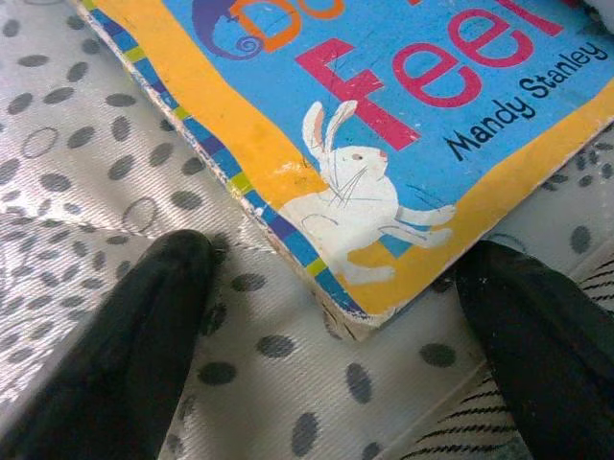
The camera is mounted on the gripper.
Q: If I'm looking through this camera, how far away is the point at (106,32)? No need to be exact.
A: The point at (106,32) sits about 11 cm away.
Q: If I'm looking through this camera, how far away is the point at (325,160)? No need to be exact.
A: The point at (325,160) sits about 10 cm away.
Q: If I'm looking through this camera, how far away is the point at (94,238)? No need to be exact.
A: The point at (94,238) sits about 11 cm away.
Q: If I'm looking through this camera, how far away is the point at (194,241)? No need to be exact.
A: The point at (194,241) sits about 9 cm away.
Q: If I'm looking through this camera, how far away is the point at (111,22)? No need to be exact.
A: The point at (111,22) sits about 12 cm away.
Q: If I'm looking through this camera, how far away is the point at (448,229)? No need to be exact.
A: The point at (448,229) sits about 9 cm away.
